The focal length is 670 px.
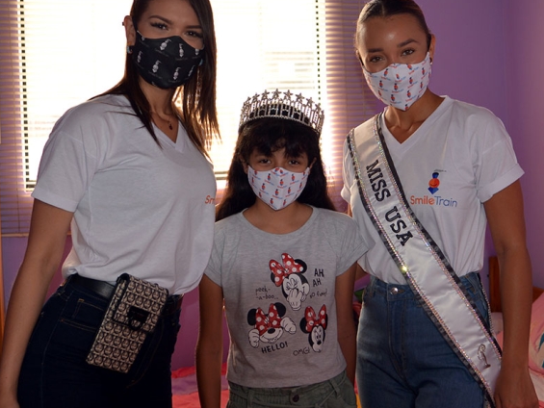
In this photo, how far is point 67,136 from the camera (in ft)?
4.59

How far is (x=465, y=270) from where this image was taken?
5.30ft

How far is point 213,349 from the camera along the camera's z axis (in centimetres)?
174

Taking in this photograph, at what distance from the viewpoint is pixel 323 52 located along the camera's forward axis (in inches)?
149

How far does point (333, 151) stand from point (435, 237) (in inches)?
85.3

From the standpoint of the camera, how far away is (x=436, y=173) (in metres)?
1.60

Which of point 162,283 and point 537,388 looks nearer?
point 162,283

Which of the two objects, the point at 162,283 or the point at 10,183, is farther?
the point at 10,183

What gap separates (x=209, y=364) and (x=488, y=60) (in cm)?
289

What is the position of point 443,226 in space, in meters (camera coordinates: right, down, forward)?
(0.42, 0.06, 1.61)

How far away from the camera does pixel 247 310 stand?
5.57ft

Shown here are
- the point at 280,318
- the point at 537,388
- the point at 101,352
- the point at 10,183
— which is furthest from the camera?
the point at 10,183

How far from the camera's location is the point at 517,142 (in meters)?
3.75

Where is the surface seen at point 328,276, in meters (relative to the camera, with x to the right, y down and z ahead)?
(0.15, 0.19, 1.73)

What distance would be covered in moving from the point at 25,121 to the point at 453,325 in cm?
257

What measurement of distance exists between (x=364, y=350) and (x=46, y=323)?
2.54ft

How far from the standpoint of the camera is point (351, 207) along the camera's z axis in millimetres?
1877

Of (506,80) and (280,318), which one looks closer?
(280,318)

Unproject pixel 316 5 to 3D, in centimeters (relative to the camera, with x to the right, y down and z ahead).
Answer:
(25, -113, 375)

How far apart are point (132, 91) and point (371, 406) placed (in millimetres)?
973

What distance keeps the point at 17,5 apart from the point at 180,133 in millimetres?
2181

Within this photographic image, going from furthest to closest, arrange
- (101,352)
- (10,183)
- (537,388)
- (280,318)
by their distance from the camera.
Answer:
1. (10,183)
2. (537,388)
3. (280,318)
4. (101,352)

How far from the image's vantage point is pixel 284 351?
167 cm
